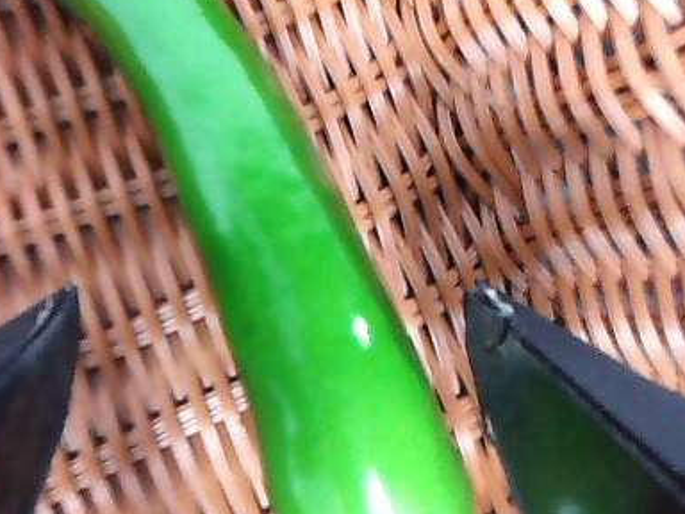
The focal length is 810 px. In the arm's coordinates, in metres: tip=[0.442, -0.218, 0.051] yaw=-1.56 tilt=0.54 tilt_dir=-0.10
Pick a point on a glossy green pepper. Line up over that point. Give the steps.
Glossy green pepper: at (243, 200)
Going straight down, the gripper lands at: (275, 311)
Gap right in the picture ≈ -0.006 m
Gap up in the picture ≈ 0.017 m
Picture right, in the arm's axes = (cos(yaw), sin(yaw)) = (cos(-1.56), sin(-1.56)) = (0.011, -1.000)
Picture up, in the arm's axes = (-sin(yaw), cos(yaw)) = (1.000, 0.011)
Move = gap right * picture right + gap up * picture up = -0.006 * (0.011, -1.000) + 0.017 * (1.000, 0.011) = (0.017, 0.006) m
Goal = tip + move = (0.442, -0.218) + (0.017, 0.006) = (0.459, -0.212) m
Distance to move = sqrt(0.017^2 + 0.006^2) = 0.018 m
Lined up already (within 0.02 m)? 0.018 < 0.02, so yes
